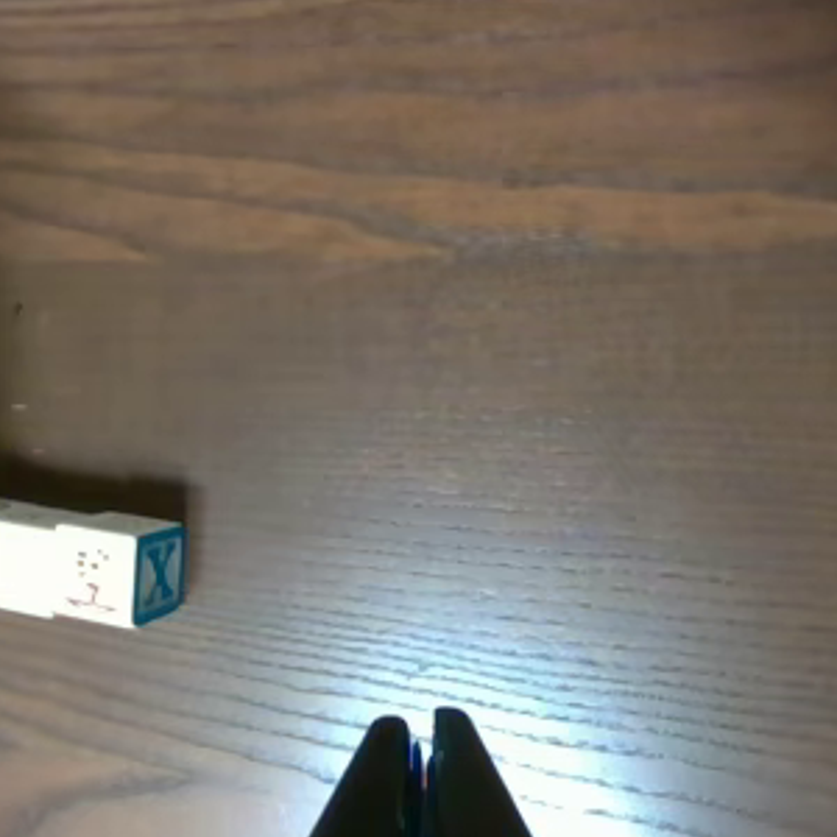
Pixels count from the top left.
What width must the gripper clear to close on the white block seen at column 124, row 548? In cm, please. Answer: 3.6 centimetres.
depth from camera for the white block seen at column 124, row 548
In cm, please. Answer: 28.4 centimetres.
